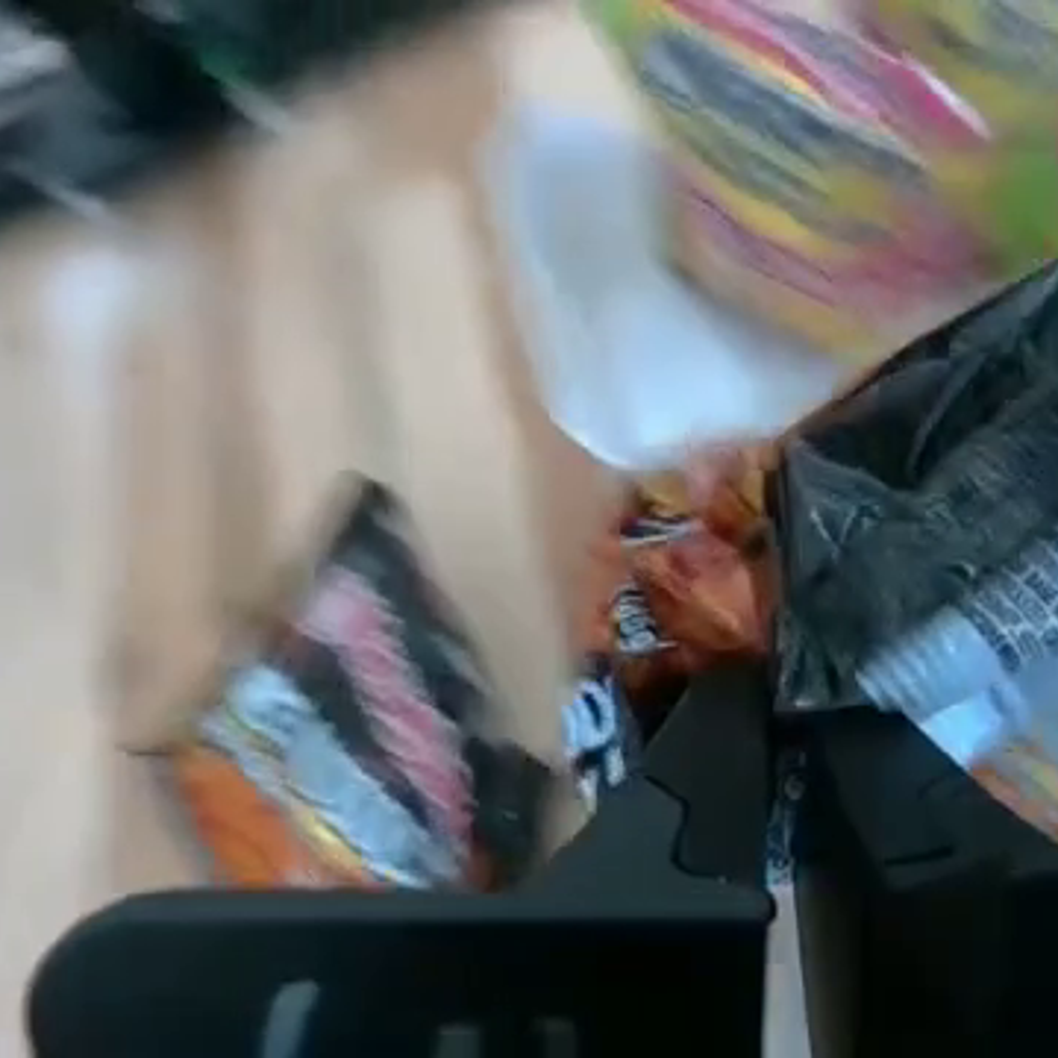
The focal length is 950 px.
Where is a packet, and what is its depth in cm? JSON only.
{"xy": [354, 789], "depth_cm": 26.6}
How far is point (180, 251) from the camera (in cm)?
47.4
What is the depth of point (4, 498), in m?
0.425
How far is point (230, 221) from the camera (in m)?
0.474
